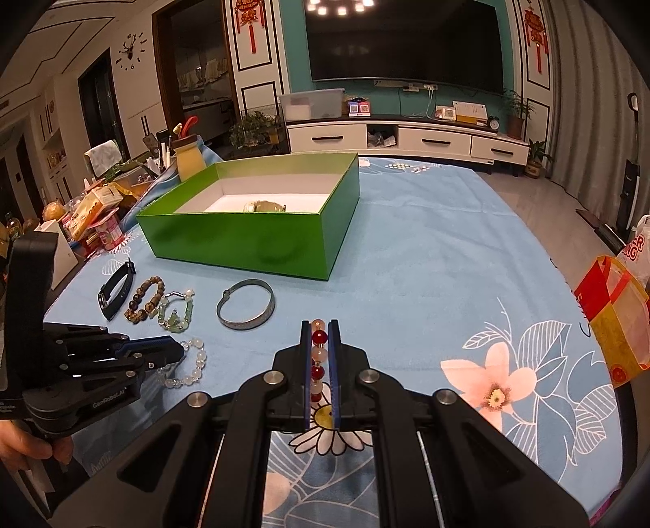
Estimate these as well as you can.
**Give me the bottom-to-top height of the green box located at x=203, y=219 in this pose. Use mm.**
73

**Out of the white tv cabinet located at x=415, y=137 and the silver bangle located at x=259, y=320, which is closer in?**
silver bangle

